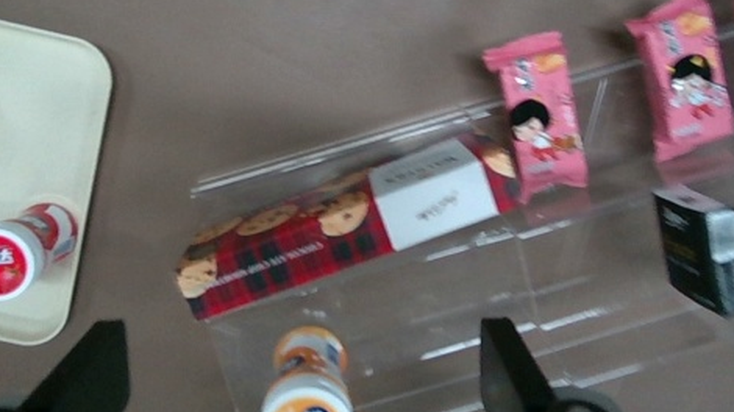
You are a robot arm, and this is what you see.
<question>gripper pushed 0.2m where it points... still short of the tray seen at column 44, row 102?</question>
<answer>Yes</answer>
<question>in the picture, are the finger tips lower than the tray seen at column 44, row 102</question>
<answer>Yes.</answer>
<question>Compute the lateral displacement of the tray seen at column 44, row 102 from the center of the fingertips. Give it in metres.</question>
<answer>0.243m to the left, approximately.</answer>
